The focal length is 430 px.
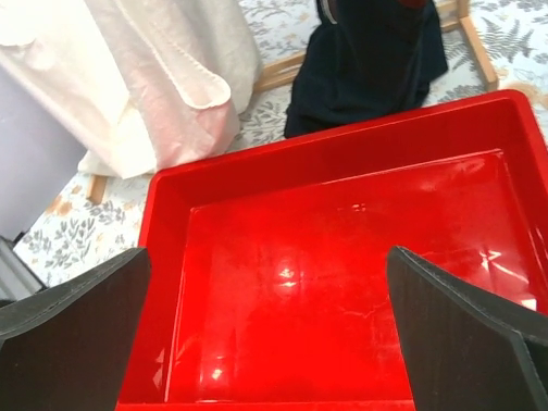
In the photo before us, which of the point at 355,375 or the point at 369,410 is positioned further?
the point at 355,375

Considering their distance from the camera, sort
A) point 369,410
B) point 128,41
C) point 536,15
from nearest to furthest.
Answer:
point 369,410 < point 128,41 < point 536,15

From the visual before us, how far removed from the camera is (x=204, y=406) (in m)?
0.377

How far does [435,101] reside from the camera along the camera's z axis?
1.776 ft

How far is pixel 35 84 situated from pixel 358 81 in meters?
0.365

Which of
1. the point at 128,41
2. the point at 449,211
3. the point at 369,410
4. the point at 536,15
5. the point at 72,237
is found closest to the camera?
the point at 369,410

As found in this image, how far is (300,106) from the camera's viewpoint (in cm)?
49.4

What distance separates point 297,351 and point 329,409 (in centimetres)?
11.3

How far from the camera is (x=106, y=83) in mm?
581

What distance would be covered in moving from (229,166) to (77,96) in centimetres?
21.2

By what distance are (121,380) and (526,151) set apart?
40.3cm

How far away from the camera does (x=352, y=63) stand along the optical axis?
1.415 ft

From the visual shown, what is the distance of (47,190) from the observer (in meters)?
0.794

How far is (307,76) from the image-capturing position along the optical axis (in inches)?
19.21

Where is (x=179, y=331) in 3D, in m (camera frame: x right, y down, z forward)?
(-0.113, 0.151, 0.512)

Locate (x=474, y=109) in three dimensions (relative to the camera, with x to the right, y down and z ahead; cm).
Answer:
(20.3, -9.7, 43.1)

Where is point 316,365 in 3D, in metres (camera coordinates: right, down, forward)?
(0.043, 0.163, 0.433)

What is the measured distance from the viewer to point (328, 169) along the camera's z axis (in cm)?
51.8

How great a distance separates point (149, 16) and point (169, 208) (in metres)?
0.245

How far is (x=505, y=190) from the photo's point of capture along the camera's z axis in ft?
1.469

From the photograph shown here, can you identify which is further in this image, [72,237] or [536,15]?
[72,237]

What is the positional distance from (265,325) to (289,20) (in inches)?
20.90

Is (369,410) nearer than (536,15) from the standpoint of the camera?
Yes
